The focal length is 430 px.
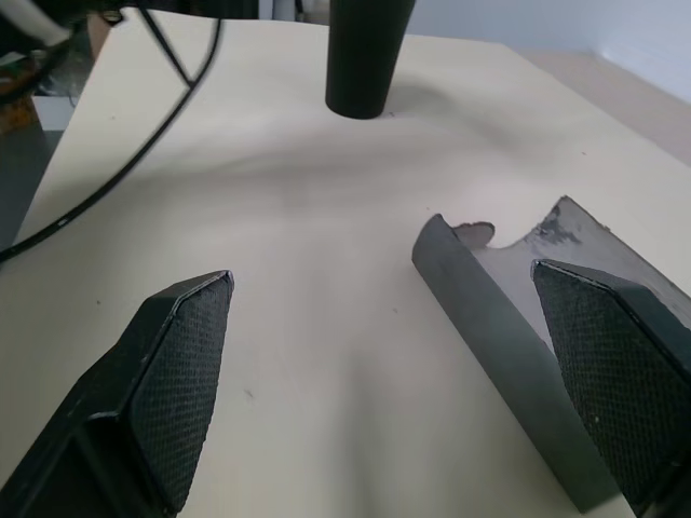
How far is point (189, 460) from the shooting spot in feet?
0.239

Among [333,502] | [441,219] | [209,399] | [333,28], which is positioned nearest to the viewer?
[209,399]

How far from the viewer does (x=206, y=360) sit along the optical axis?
0.084m

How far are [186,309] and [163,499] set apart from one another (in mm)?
30

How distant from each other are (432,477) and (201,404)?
128mm

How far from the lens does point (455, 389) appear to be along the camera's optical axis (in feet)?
0.670

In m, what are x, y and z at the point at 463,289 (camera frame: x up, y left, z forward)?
(-0.015, -0.062, 0.213)

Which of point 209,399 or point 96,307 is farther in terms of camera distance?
point 96,307

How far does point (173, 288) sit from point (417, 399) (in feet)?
0.480

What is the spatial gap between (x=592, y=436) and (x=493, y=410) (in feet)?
0.421

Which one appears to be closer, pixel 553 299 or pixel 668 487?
pixel 668 487

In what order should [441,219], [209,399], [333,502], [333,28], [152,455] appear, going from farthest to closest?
[333,28], [441,219], [333,502], [209,399], [152,455]

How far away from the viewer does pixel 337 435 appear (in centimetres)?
18.0

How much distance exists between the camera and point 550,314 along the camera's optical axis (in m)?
0.097

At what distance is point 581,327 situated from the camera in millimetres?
82

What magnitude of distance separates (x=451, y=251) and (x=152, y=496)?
0.180 metres

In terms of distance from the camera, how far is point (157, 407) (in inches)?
2.49

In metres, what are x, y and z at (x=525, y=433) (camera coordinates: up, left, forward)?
(-0.078, -0.083, 0.189)

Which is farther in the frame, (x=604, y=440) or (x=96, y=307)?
(x=96, y=307)

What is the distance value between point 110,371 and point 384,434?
0.145 meters

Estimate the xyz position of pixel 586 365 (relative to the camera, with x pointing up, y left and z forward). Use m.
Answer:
(-0.020, -0.046, 0.079)

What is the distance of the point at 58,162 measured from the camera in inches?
11.39

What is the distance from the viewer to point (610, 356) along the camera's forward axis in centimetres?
7.2
